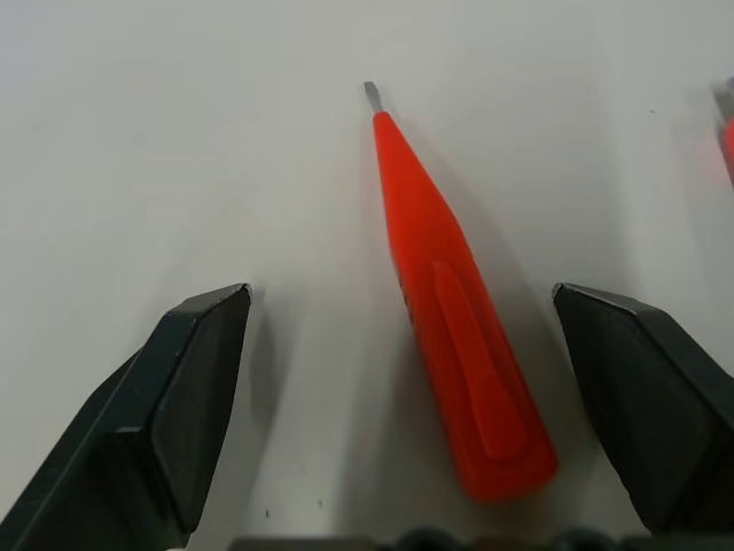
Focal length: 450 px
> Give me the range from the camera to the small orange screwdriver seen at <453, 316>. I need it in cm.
Around 8.7 cm
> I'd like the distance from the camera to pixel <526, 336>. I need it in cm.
Around 9.4 cm
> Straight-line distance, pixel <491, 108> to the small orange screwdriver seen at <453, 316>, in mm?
Around 68 mm
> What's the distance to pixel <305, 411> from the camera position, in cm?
Around 9.2 cm
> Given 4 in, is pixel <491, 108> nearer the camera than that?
No
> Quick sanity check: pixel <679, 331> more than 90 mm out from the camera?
No
